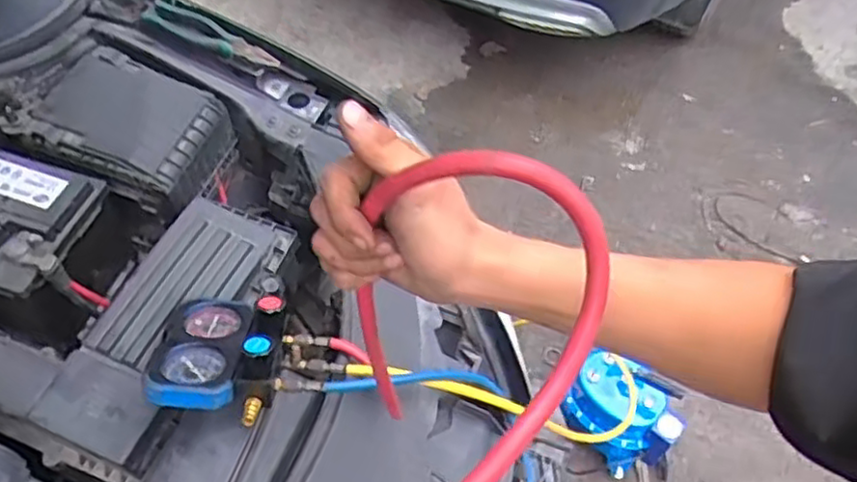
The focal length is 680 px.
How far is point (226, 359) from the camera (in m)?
0.686
